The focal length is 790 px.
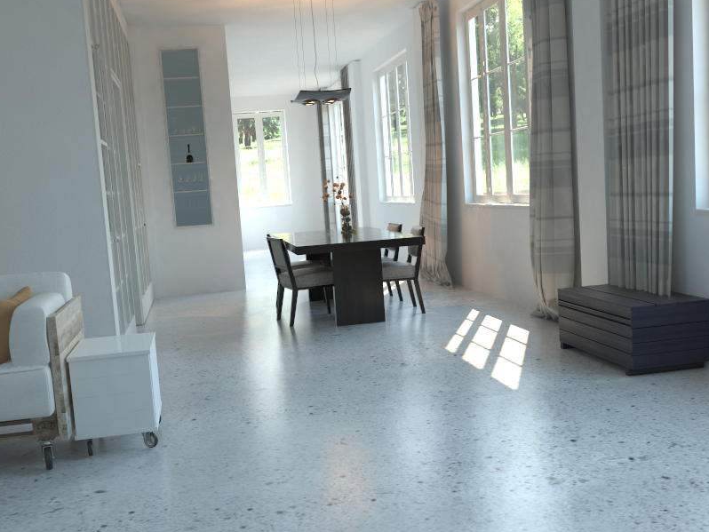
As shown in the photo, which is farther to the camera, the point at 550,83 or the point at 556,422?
the point at 550,83

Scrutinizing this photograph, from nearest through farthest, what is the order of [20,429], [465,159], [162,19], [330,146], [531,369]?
[20,429] → [531,369] → [465,159] → [162,19] → [330,146]

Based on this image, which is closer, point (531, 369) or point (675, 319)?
point (675, 319)

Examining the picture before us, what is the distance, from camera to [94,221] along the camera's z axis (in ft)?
16.6

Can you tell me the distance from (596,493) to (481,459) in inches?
21.9

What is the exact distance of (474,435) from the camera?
367cm

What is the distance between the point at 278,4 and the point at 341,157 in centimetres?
706

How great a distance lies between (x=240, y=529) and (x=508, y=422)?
1.57m

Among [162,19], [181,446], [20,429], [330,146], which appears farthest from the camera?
[330,146]

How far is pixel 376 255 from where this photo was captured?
268 inches

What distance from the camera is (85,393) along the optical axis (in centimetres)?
365

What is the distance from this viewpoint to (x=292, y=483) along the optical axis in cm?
321

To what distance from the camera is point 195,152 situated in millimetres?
9581

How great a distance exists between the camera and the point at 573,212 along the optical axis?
611 cm

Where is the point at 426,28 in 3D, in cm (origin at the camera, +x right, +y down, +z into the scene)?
(79, -261, 872)

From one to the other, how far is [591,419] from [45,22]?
3957 mm

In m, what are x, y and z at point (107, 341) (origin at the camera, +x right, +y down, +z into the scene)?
(-1.26, 0.38, 3.98)

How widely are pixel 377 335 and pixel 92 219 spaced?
2.39 metres

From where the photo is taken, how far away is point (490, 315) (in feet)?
22.4

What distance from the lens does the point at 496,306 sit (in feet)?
23.8

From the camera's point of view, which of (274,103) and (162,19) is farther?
(274,103)

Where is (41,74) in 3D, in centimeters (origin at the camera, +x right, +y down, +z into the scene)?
(-197, -120, 491)

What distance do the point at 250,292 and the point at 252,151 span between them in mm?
8055
